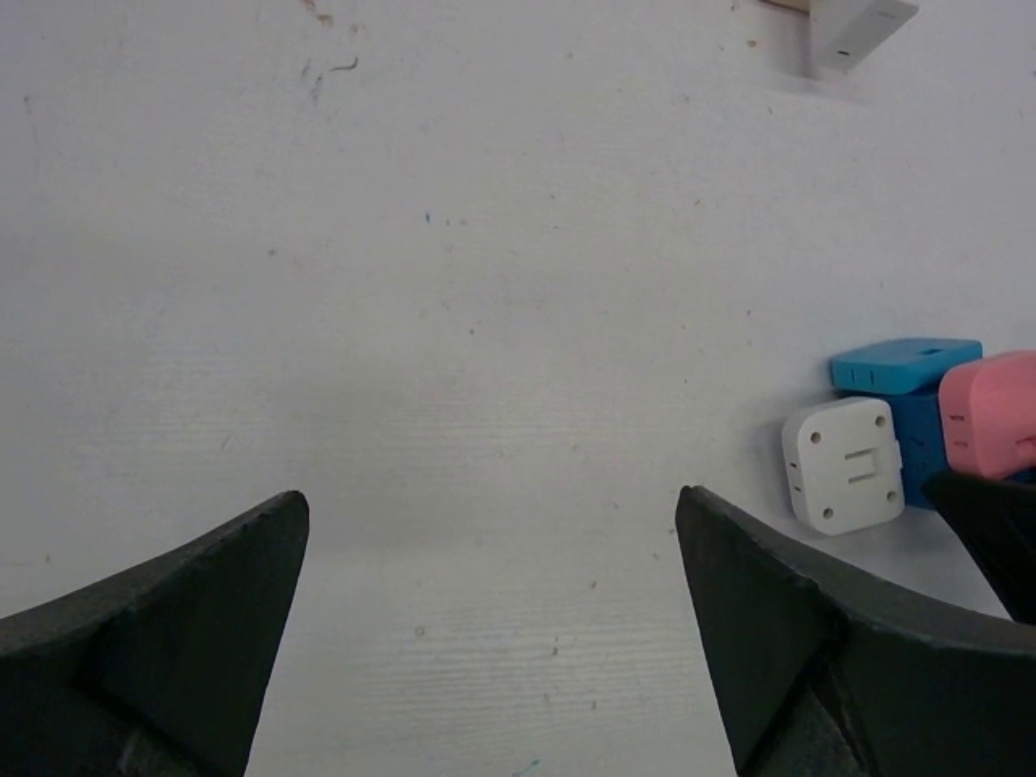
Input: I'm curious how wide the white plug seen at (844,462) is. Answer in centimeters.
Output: roughly 5.6 centimeters
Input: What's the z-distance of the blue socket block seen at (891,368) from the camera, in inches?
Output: roughly 12.3 inches
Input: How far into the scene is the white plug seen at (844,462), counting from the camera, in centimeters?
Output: roughly 32.3 centimeters
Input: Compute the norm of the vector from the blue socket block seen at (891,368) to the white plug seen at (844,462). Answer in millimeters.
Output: roughly 52 millimeters
